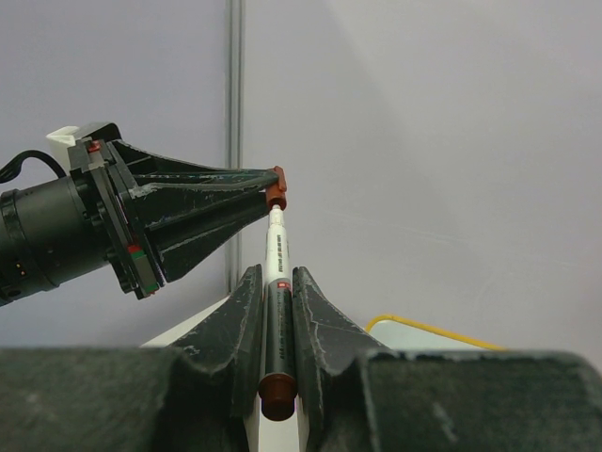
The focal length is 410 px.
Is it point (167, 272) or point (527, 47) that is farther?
point (527, 47)

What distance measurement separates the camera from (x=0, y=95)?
52.6 centimetres

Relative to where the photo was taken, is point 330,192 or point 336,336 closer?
point 336,336

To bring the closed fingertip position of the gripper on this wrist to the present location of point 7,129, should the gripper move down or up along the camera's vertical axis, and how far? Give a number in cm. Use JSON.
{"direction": "up", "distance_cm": 15.1}

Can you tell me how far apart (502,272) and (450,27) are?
16.64 inches

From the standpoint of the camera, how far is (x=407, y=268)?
2.666ft

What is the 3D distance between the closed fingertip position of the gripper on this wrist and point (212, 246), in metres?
0.091

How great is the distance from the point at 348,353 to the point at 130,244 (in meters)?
0.166

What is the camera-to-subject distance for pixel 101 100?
25.59 inches

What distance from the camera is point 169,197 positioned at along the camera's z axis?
0.204m

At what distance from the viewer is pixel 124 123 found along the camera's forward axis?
0.697m

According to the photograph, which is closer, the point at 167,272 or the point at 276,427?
the point at 167,272

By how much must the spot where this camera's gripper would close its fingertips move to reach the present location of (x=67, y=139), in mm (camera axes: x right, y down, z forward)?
(-149, -75, 116)

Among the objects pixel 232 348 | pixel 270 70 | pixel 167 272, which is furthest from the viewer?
pixel 270 70

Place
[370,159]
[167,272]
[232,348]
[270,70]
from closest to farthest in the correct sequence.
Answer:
[232,348] < [167,272] < [370,159] < [270,70]

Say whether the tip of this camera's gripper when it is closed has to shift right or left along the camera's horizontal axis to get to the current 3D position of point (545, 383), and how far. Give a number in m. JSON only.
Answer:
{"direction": "right", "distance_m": 0.028}

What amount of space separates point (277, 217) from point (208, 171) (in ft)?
0.240

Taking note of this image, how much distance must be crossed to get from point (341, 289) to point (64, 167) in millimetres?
707

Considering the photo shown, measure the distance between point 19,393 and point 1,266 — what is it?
214mm

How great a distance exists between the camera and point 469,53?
2.187 ft

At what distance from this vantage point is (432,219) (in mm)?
765

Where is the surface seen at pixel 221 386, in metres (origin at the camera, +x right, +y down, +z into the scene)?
(-0.010, 0.019, 0.048)

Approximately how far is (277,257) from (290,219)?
0.767 m

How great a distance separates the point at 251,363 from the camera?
0.279 feet

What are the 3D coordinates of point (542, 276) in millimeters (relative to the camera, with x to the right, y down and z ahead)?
(403, 84, 694)

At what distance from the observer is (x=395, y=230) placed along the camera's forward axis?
805 millimetres

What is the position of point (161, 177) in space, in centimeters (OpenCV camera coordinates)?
(-7.7, -2.7, 22.1)
